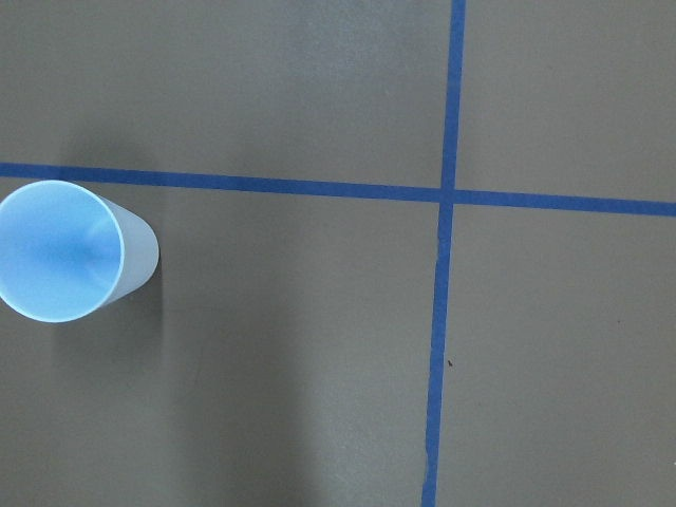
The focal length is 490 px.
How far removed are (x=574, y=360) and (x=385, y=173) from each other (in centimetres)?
19.1

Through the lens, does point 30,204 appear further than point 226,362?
No

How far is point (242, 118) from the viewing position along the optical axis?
34.6 centimetres

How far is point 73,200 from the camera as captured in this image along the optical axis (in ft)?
0.97

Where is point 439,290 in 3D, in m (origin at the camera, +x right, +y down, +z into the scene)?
(0.073, 0.028, 0.348)

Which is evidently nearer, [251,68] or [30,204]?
[30,204]

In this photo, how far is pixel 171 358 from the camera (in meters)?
0.35

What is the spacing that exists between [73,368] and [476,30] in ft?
1.23

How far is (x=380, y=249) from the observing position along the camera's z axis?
34.7 cm

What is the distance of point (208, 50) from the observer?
0.34 m

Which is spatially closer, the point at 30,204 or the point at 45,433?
the point at 30,204

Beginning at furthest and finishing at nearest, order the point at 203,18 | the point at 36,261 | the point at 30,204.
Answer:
the point at 203,18
the point at 36,261
the point at 30,204

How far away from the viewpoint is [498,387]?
34.9cm

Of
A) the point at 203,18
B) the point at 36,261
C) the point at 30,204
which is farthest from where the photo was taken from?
the point at 203,18

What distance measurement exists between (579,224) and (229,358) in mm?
267

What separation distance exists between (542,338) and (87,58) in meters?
0.38

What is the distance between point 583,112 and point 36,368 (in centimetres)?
43.0

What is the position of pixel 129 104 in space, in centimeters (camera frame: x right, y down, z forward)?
(-14.8, -10.5, 34.5)

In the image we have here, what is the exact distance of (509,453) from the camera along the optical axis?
0.35 meters

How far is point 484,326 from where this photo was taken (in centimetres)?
34.8

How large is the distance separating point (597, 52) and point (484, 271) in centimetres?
17.6

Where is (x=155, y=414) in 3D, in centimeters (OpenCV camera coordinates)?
(-13.0, 11.6, 34.7)

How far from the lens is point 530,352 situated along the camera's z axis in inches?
13.73
